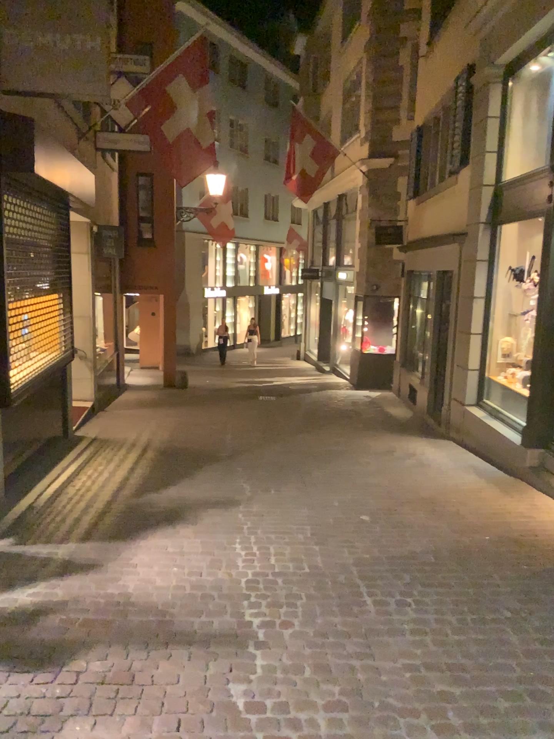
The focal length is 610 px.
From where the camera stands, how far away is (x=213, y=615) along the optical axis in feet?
10.6

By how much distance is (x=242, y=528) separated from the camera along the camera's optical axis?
15.0 ft

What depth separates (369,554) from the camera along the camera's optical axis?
13.6 ft

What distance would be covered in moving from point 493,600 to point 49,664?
7.80ft

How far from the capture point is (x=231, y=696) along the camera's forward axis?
2.56 metres

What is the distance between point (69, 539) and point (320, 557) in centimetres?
172

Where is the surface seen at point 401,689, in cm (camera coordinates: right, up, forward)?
(54, -141, 264)

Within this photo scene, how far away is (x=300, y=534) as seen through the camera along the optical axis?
450 centimetres

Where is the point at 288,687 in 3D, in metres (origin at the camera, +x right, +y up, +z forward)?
(0.05, -1.40, 2.64)

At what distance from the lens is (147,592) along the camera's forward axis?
136 inches

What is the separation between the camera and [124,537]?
4.31 meters

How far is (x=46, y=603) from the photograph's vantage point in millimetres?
3289

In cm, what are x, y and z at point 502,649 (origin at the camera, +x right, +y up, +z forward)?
(110, -140, 299)

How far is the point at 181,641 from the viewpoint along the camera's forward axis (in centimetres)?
296
